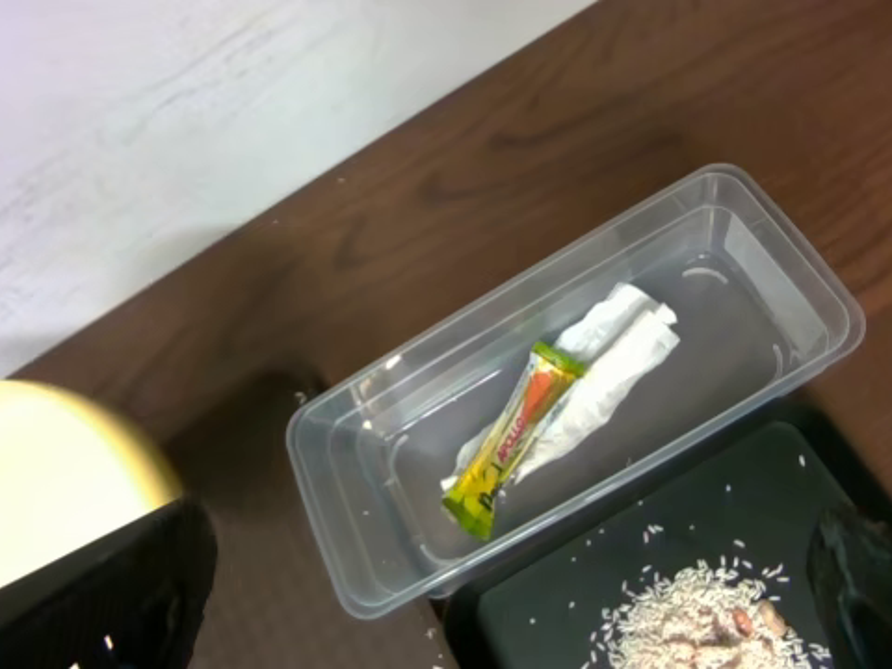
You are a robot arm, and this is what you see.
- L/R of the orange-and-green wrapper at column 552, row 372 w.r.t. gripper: right
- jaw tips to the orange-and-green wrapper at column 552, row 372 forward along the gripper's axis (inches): 11.9
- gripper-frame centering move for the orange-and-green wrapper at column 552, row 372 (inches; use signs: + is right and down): 1.3, 5.1
